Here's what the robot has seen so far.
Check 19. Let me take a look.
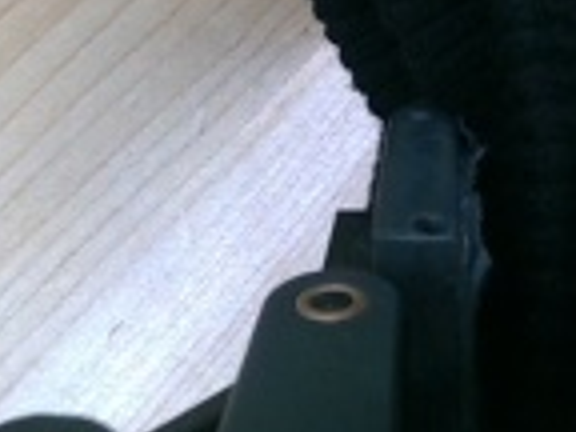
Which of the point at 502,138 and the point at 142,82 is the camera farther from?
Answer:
point at 142,82
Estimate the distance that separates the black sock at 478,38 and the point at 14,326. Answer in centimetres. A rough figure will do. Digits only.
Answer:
15
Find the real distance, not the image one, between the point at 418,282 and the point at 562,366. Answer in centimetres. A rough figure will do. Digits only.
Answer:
2
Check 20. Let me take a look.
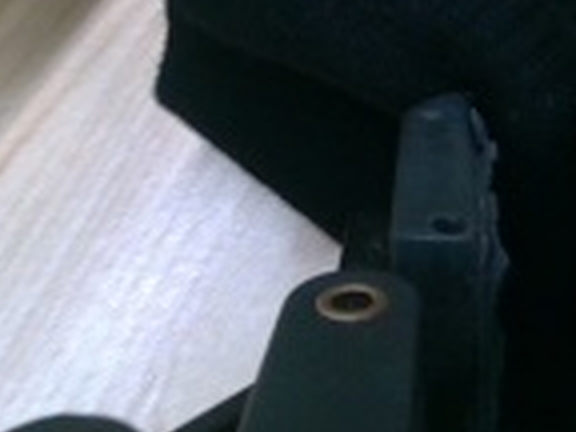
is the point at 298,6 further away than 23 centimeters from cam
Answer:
Nope
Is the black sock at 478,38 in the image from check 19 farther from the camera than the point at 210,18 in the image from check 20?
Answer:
Nope
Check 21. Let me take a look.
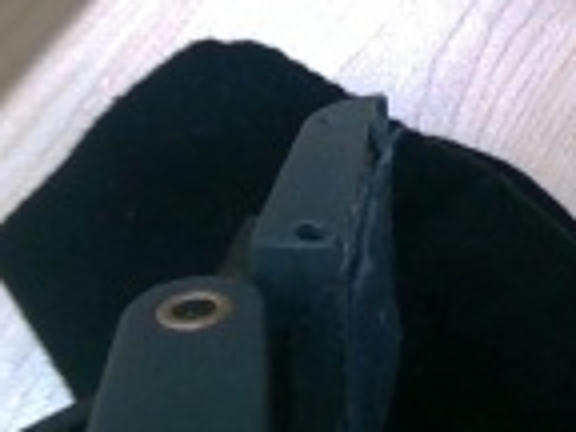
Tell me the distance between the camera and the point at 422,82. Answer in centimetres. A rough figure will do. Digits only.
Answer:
17
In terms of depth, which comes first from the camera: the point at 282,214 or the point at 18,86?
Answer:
point at 282,214
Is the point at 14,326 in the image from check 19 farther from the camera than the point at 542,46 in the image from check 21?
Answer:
Yep
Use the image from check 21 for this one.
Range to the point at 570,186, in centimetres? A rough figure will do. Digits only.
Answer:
16
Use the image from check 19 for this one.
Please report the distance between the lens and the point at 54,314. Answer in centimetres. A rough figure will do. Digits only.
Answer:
21
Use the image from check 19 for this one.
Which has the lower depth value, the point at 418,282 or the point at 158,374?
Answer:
point at 418,282
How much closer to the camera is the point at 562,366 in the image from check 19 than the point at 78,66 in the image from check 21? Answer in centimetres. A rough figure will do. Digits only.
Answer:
9
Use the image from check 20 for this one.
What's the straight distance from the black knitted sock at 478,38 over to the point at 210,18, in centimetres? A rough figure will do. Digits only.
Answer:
4
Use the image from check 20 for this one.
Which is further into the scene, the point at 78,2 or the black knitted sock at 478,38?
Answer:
point at 78,2
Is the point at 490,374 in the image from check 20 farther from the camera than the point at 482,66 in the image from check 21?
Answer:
Nope
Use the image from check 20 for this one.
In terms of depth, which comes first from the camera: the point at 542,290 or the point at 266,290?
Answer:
point at 542,290
